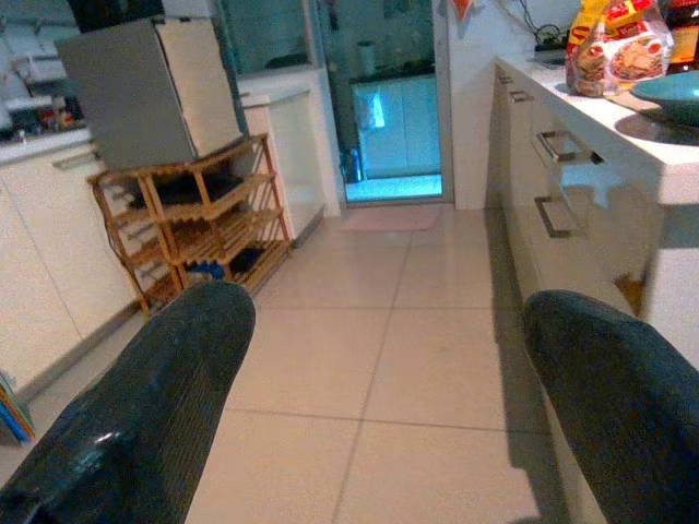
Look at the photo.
Operator: Camera distance of point (x=139, y=340)? Use cm.
Robot: Depth: 7.2 centimeters.
Operator: Depth of point (x=33, y=383) from the viewer? Use cm.
Robot: It's roughly 135.5 centimeters from the lens.
Operator: From the camera's point of view, which is nearer: point (x=498, y=466) or point (x=663, y=356)?
Robot: The closer one is point (x=663, y=356).
Operator: Say how far point (x=128, y=350) is from point (x=514, y=498). Use cm.
Robot: That's roughly 102.7 centimeters.
Operator: Determine the distance from point (x=663, y=356) to point (x=33, y=383). Use cm.
Robot: That's roughly 169.0 centimeters.
Operator: What's the distance from my viewpoint to point (x=514, y=498)? Use cm.
Robot: Around 90.5 centimeters.
Operator: Compute the depth of point (x=150, y=211) in camera coordinates. Use cm.
Robot: That's 149.8 centimeters.
